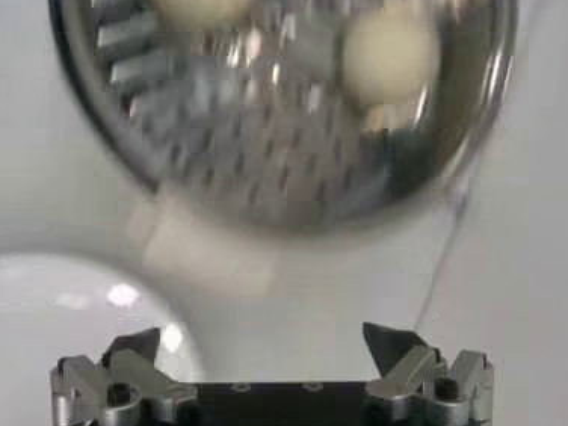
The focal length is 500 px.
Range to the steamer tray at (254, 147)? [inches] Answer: roughly 13.7 inches
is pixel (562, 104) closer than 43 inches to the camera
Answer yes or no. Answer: yes
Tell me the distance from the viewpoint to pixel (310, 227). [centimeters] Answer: roughly 32.4 centimeters
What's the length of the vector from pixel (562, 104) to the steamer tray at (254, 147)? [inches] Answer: roughly 19.3 inches
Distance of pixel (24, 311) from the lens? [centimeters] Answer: roughly 40.7 centimeters
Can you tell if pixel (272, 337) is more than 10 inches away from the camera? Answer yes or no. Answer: yes
